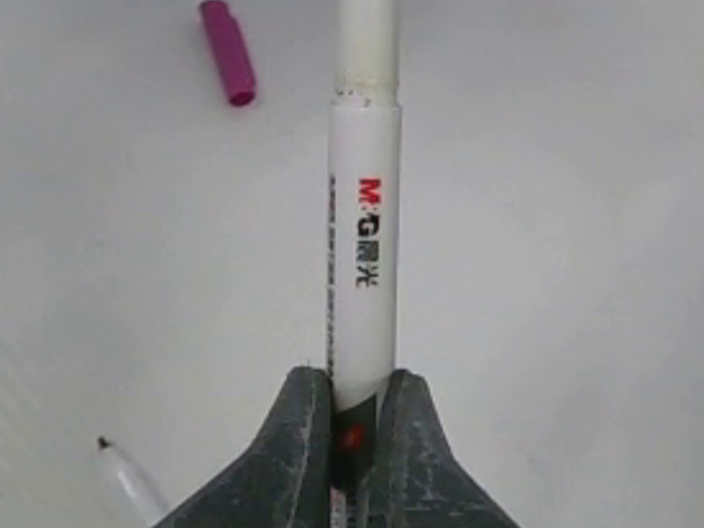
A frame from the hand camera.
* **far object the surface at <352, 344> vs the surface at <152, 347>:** the surface at <152, 347>
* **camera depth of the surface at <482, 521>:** 91 mm
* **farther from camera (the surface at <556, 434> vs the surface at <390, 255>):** the surface at <556, 434>
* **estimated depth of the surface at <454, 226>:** 376 mm
